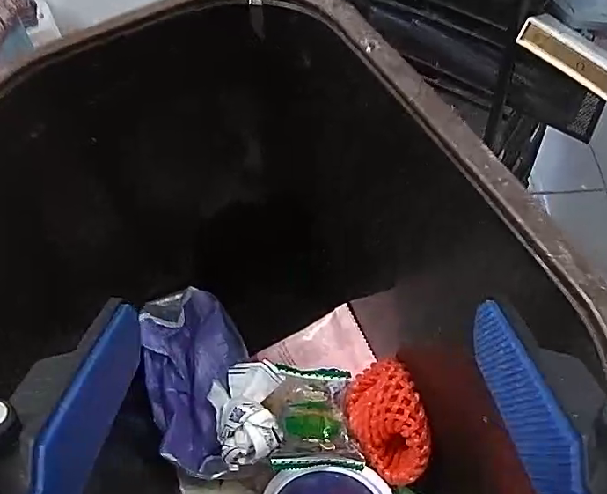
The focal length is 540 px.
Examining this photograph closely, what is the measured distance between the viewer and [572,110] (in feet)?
1.435

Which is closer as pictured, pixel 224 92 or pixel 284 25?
pixel 284 25

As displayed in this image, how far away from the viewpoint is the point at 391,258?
287 millimetres

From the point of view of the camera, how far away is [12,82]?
0.774ft

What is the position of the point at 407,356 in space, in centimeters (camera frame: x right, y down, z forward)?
(6.3, 6.7, 32.2)

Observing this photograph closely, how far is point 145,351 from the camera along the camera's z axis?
0.404m

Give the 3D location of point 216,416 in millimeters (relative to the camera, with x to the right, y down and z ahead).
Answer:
(-60, 120, 366)

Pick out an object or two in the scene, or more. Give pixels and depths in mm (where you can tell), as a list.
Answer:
- bin (535, 220): 170 mm
- purple bag (193, 382): 392 mm
- green-printed clear wrapper (311, 413)
- orange net (391, 413)

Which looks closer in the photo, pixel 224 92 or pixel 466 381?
pixel 466 381

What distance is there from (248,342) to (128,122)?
0.682 feet

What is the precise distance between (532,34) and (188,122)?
0.272 m

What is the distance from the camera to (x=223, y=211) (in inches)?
14.92

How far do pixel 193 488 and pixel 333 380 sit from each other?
13.1cm

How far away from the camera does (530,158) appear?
2.682ft

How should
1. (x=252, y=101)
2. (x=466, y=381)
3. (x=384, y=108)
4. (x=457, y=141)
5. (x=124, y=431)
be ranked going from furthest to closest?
(x=124, y=431), (x=252, y=101), (x=466, y=381), (x=384, y=108), (x=457, y=141)

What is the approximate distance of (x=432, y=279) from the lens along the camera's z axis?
0.249 metres

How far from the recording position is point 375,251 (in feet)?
1.010

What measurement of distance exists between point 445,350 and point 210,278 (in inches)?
9.07
